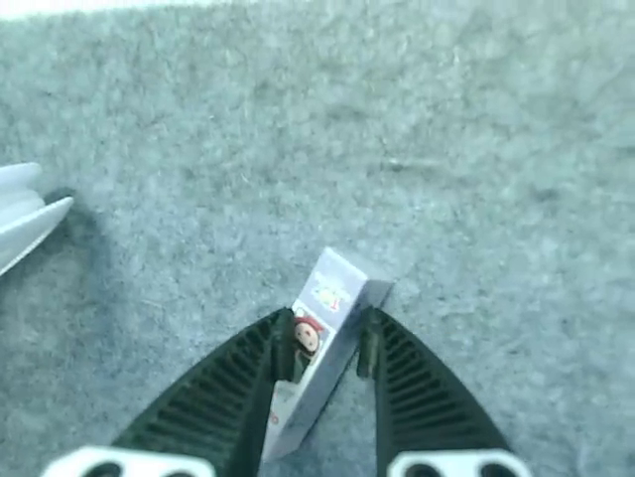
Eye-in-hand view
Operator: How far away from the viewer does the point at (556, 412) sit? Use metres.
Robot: 0.115
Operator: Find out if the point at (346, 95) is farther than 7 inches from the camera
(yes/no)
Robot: no
